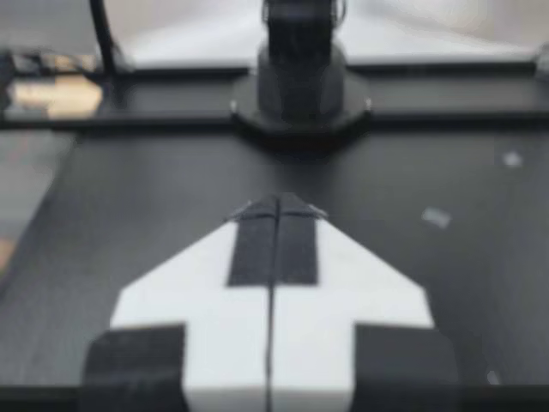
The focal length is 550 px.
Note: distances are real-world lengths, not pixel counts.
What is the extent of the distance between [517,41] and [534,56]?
0.357ft

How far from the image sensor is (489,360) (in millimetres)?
466

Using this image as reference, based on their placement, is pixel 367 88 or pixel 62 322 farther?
pixel 367 88

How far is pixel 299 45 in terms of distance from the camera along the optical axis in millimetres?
662

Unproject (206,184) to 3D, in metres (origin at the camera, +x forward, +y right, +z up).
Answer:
(0.670, -0.080, 0.036)

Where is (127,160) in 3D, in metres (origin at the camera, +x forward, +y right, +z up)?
(0.716, -0.189, 0.071)

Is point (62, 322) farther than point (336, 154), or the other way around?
point (336, 154)

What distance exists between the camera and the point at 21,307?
20.82 inches

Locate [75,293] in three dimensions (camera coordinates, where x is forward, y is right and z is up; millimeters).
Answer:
(541, -194, -79)

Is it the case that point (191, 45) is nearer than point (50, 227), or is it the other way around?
point (50, 227)

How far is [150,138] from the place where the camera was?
29.68 inches

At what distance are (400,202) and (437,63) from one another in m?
0.35

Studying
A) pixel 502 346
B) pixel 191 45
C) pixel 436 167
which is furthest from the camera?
pixel 191 45

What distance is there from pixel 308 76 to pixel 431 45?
1.225 ft

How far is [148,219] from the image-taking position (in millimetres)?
633

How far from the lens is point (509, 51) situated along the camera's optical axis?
0.93 metres

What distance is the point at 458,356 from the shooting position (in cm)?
46.9

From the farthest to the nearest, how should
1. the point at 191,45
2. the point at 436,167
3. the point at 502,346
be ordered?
the point at 191,45 > the point at 436,167 > the point at 502,346

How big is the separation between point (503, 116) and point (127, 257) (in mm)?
526

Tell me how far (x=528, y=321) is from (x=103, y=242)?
434 millimetres

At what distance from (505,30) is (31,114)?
2.616 ft

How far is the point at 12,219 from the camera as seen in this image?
632mm

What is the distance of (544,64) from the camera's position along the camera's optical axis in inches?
33.56
